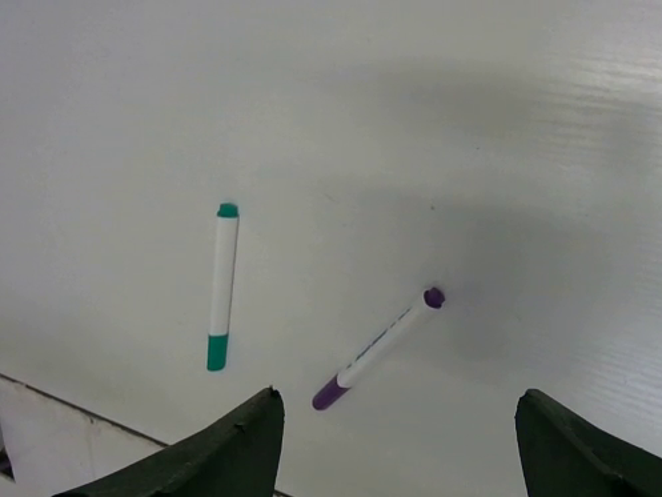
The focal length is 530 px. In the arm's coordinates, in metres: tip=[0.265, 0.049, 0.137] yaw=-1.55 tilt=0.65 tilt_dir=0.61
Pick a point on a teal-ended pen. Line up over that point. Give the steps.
Teal-ended pen: at (229, 216)
Going straight down, the gripper lands at: (512, 280)
Gap right in the image ~ -0.183 m
Gap up in the image ~ 0.026 m
Image right, in the arm's axes = (cos(yaw), sin(yaw)) = (cos(-1.55), sin(-1.55)) = (0.021, -1.000)
Image up, in the arm's axes = (-sin(yaw), cos(yaw)) = (1.000, 0.021)
Move = gap right * image right + gap up * image up = -0.183 * (0.021, -1.000) + 0.026 * (1.000, 0.021) = (0.022, 0.184) m
New position = tip + move = (0.265, 0.049) + (0.022, 0.184) = (0.287, 0.233) m
Distance to move = sqrt(0.022**2 + 0.184**2) = 0.185 m
Lined up to begin with (within 0.02 m)? 0.185 >= 0.02, so no
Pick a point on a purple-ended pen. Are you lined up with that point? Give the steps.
Purple-ended pen: at (433, 297)
Going straight down, the gripper lands at: (512, 280)
Gap right in the image ~ -0.044 m
Gap up in the image ~ -0.013 m
Image right, in the arm's axes = (cos(yaw), sin(yaw)) = (cos(-1.55), sin(-1.55)) = (0.021, -1.000)
Image up, in the arm's axes = (-sin(yaw), cos(yaw)) = (1.000, 0.021)
Move = gap right * image right + gap up * image up = -0.044 * (0.021, -1.000) + (-0.013) * (1.000, 0.021) = (-0.014, 0.044) m
New position = tip + move = (0.265, 0.049) + (-0.014, 0.044) = (0.251, 0.093) m
Distance to move = sqrt((-0.014)**2 + 0.044**2) = 0.046 m
Lined up (within 0.02 m)? 0.046 >= 0.02, so no
